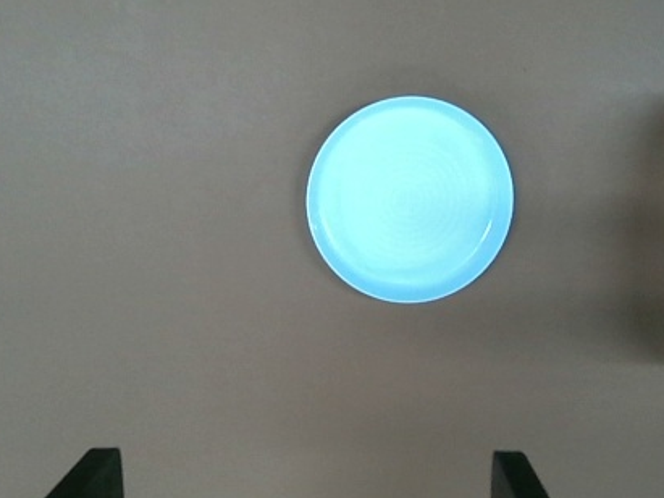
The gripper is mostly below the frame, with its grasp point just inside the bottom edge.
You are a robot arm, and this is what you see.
Distance from the end of the fingers to the blue plate @ column 411, row 181, please.
A) 232 mm B) 436 mm
B
